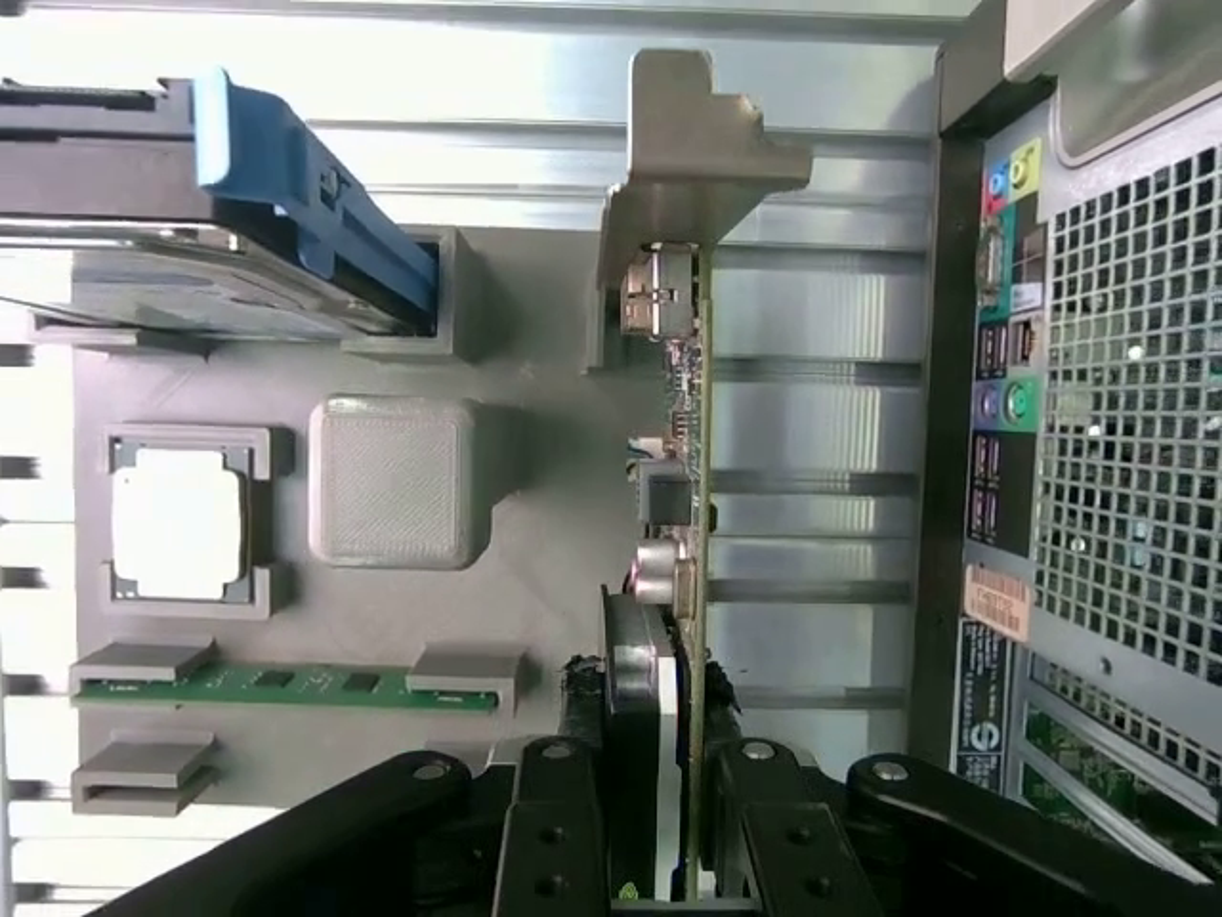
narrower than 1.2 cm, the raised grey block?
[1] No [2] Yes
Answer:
1
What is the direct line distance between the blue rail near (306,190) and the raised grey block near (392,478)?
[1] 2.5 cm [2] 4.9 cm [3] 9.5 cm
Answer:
2
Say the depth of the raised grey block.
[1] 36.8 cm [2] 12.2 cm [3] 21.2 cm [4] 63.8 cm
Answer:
2
